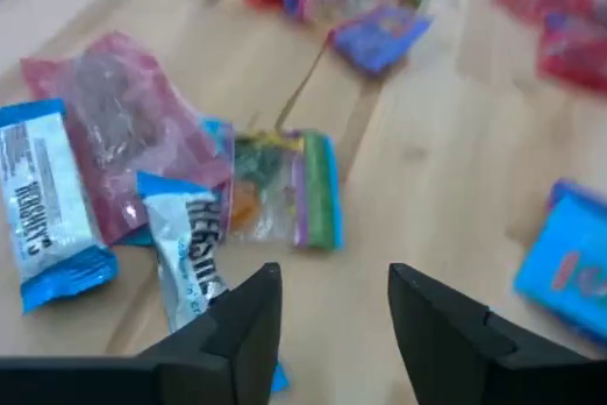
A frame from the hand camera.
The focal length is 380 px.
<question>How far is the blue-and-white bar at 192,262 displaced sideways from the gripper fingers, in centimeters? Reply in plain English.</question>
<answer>To be in line with the blue-and-white bar at 192,262, the fingertips should slide 4.8 centimeters left.</answer>
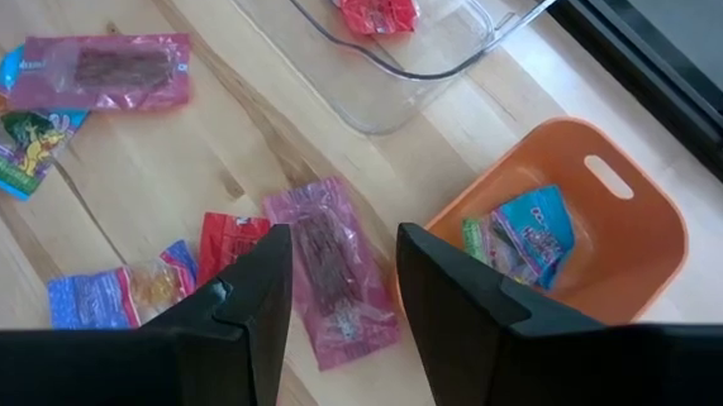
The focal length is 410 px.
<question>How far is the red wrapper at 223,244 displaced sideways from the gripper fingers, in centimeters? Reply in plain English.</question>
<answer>To be in line with the red wrapper at 223,244, the fingertips should slide 6.9 centimeters left.</answer>
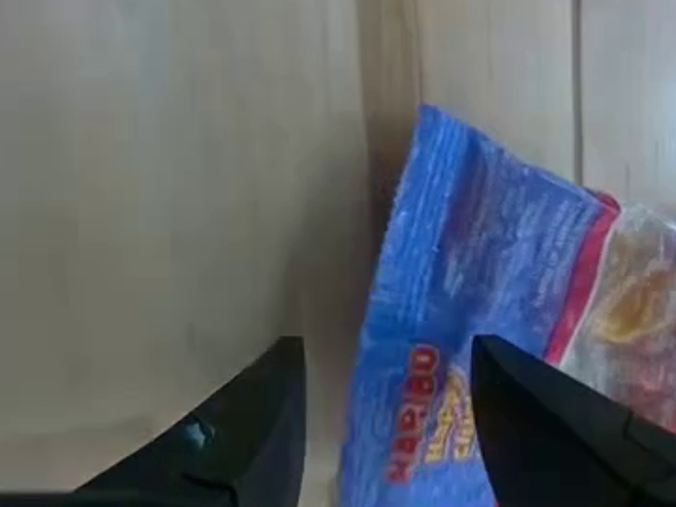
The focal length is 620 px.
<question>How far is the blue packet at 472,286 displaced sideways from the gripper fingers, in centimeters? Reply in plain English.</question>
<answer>To be in line with the blue packet at 472,286, the fingertips should slide 1.2 centimeters right.</answer>
